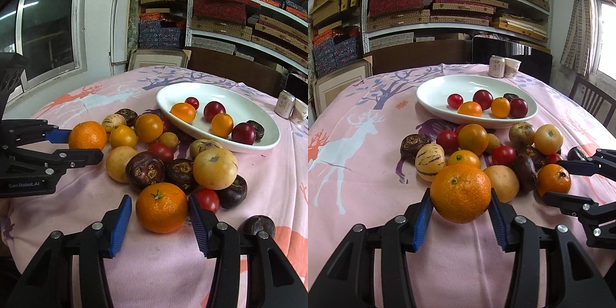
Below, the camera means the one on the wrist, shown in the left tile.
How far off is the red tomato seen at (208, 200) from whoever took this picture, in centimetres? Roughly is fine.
12
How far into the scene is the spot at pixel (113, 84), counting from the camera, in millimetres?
420
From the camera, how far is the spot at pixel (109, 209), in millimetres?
134
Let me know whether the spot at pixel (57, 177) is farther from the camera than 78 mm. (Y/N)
Y.
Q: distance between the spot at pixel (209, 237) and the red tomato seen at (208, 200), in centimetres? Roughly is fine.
6
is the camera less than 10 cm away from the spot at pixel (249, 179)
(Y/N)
N.
